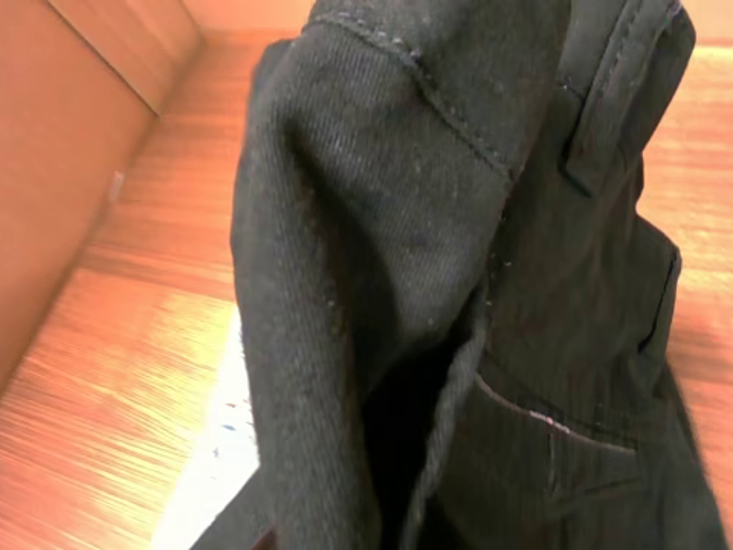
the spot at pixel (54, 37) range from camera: 0.397 meters.
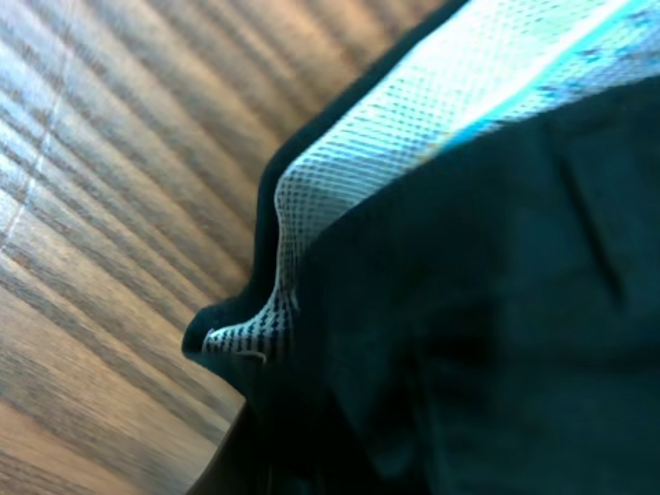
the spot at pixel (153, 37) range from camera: 0.076 meters.
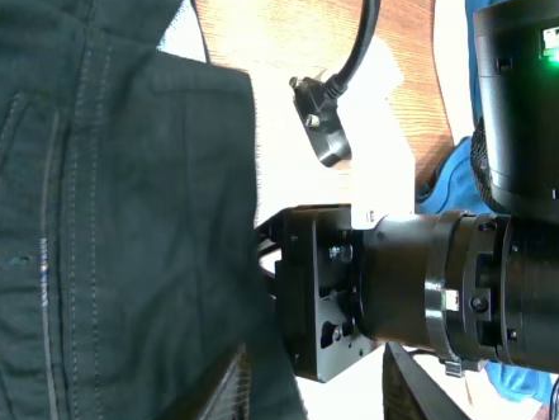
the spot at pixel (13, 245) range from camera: 0.188 meters.
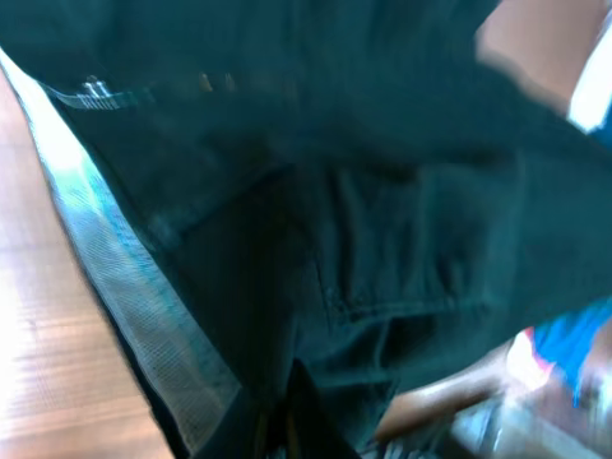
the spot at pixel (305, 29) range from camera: 0.315 meters.
